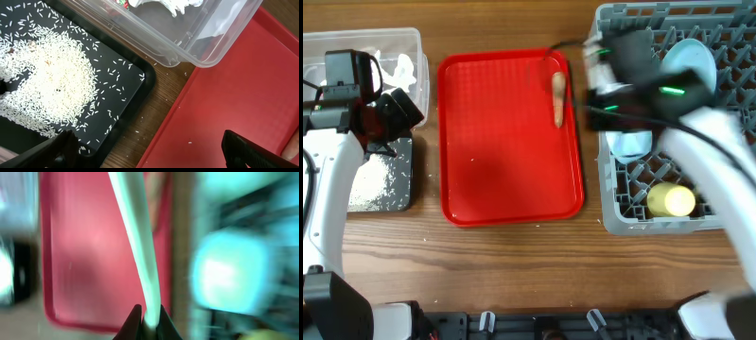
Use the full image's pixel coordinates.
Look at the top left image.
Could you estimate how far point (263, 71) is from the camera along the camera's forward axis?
28.0 cm

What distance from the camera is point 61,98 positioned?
0.734 ft

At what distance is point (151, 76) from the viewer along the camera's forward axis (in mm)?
243

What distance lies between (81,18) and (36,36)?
0.220 feet

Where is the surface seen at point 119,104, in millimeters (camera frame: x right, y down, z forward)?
(-48, 31, 240)

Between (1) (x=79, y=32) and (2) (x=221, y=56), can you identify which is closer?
(2) (x=221, y=56)

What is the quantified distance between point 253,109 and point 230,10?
0.195 m

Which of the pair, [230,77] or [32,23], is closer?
[32,23]

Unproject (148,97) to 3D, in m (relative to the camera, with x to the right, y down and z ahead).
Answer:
(-0.002, 0.022, 0.249)

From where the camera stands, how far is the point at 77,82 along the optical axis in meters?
0.226

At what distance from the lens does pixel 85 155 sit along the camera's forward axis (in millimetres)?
238

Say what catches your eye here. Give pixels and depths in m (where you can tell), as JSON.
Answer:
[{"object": "red tray", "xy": [224, 93], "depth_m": 0.270}, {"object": "clear tub", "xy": [205, 42]}, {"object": "red-and-white wrapper", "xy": [123, 4]}]

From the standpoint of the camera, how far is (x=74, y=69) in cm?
22.3

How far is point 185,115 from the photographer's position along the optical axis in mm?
261

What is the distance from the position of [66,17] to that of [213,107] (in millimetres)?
275

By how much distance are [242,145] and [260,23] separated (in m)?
0.283

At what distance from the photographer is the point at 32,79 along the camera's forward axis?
0.215m

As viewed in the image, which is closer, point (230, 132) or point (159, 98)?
point (230, 132)
